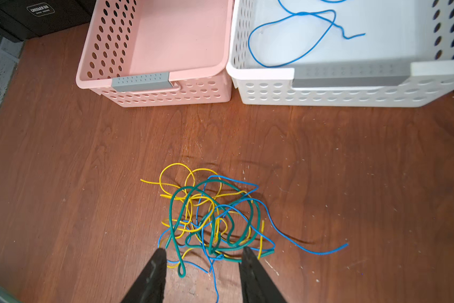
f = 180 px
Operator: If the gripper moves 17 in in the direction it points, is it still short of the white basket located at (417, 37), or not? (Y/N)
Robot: N.
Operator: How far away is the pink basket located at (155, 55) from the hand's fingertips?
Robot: Approximately 12.7 in.
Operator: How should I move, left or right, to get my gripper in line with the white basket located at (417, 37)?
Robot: Looks like right.
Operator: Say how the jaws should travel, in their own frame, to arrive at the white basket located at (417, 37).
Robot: The gripper should go 9.6 in right, 4.3 in up and 7.2 in forward.
